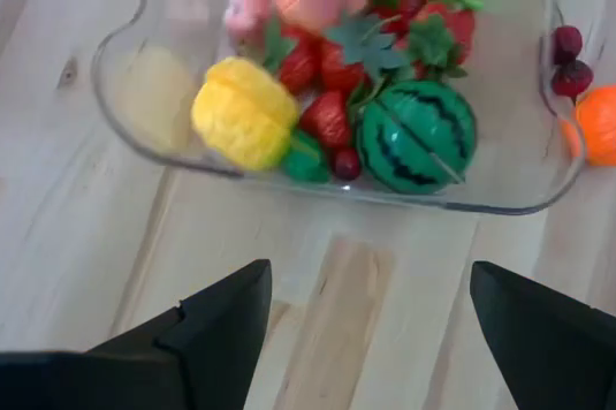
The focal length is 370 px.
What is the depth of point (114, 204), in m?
0.210
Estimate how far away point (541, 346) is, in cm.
7.6
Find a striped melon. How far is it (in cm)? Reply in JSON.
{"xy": [415, 136], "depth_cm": 17.8}
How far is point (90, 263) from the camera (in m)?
0.206
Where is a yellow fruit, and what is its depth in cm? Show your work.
Pixel: (242, 112)
Opposite edges: (203, 85), (289, 144)
Size in the image = sqrt((289 - 203)^2 + (144 - 85)^2) = 104 px
True size ≈ 4.9 cm
Depth = focal length * true size / size in the image = 370 * 4.9 / 104 = 17.4 cm
